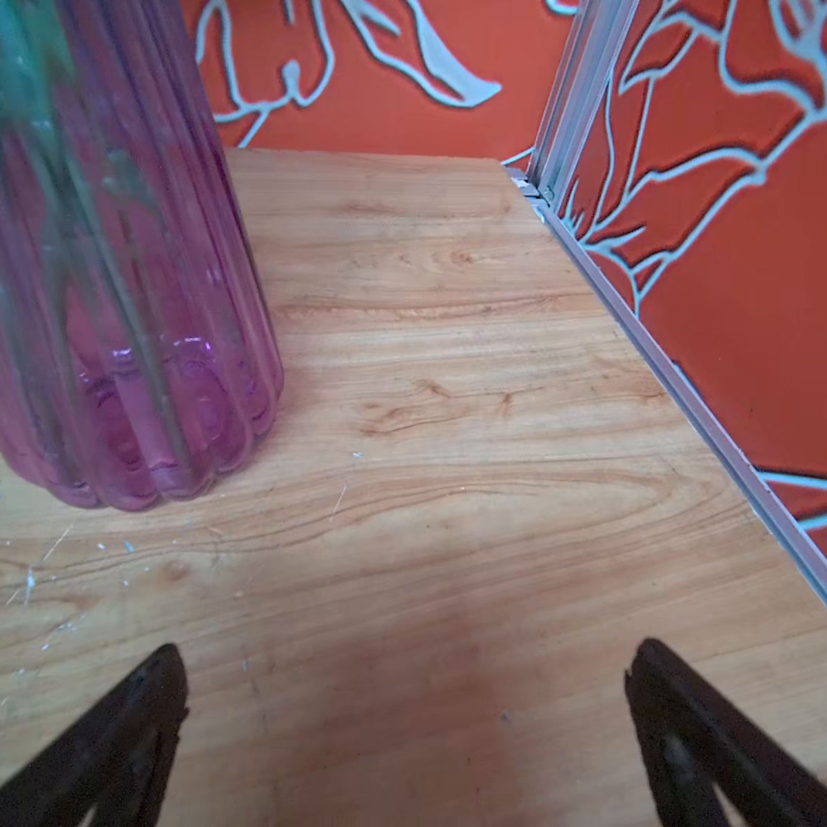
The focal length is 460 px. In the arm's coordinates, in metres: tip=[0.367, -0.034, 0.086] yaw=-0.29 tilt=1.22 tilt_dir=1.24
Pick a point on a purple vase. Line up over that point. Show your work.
Purple vase: pixel (28, 122)
Where the gripper would land: (379, 737)
Gap right in the image ≈ -0.088 m
Gap up in the image ≈ 0.083 m
Image right, in the arm's axes = (cos(yaw), sin(yaw)) = (cos(-0.29), sin(-0.29)) = (0.958, -0.286)
Image up, in the arm's axes = (-sin(yaw), cos(yaw)) = (0.286, 0.958)
Move = gap right · image right + gap up · image up = -0.088 · (0.958, -0.286) + 0.083 · (0.286, 0.958) = (-0.061, 0.105) m
Goal = tip + move = (0.367, -0.034) + (-0.061, 0.105) = (0.306, 0.071) m
Distance to move = √((-0.061)² + 0.105²) = 0.121 m
Lined up before the move (within 0.02 m)? 0.121 ≥ 0.02, so no
